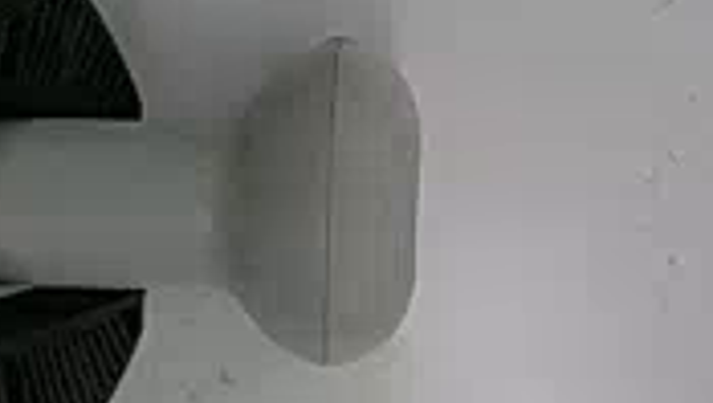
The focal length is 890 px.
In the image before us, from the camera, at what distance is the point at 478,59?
0.259m

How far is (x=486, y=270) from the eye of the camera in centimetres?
26.6

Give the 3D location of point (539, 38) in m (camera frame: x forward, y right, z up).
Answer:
(0.269, 0.057, 0.050)

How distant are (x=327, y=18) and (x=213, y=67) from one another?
0.034 metres

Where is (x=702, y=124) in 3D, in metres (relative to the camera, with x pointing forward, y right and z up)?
(0.305, 0.123, 0.027)

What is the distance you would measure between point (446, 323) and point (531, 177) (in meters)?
0.053

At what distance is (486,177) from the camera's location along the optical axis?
263 millimetres

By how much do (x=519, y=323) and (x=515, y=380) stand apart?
0.71 inches

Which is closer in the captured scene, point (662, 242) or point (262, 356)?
point (262, 356)

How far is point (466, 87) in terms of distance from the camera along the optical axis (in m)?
0.258

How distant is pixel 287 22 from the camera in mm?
230

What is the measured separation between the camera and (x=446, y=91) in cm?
25.4

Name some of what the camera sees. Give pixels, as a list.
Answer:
- scanner (336, 209)

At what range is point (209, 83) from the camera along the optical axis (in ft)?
0.729

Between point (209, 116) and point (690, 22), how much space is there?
0.175 metres

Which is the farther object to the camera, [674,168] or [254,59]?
[674,168]

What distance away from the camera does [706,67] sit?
30.4cm
